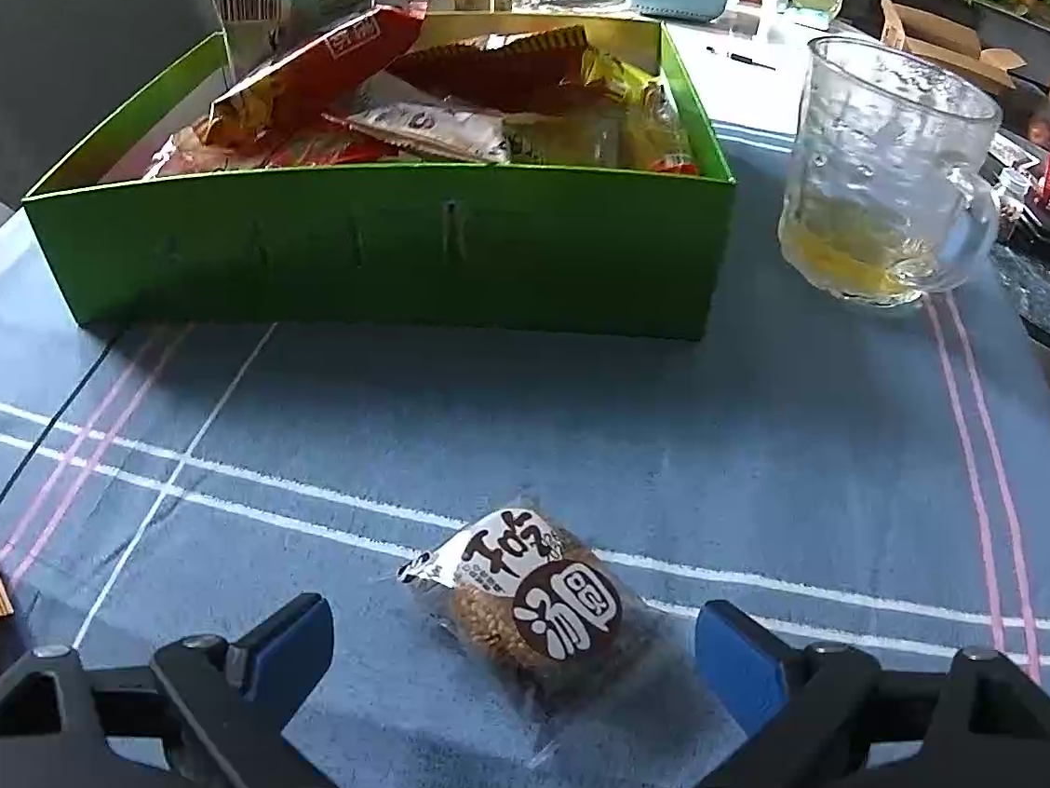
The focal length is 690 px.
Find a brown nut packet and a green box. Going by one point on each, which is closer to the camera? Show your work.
Brown nut packet: at (514, 585), depth ≈ 16.1 cm
Green box: at (462, 244), depth ≈ 23.0 cm
Comparison: 16.1 < 23.0
Closer to the camera: brown nut packet
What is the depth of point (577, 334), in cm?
25.6
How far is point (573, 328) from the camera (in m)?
0.255
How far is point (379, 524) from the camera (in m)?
0.202
